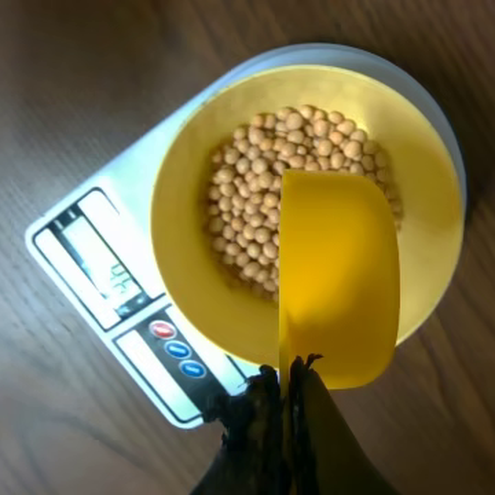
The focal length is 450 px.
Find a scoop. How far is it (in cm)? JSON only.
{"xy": [340, 268], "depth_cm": 11.8}
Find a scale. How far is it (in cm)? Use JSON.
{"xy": [90, 246], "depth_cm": 24.2}
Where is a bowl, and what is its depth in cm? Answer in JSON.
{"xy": [230, 315], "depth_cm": 19.8}
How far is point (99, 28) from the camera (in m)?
0.231
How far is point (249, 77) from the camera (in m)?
0.154
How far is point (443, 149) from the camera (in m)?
0.154
